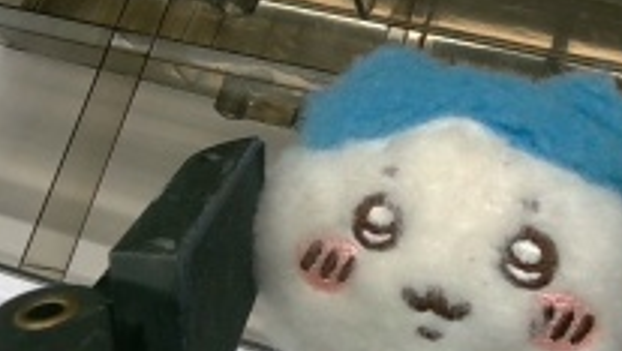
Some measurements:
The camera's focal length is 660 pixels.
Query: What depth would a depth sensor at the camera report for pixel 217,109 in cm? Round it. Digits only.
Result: 20
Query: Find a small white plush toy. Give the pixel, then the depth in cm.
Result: 461,265, 8 centimetres
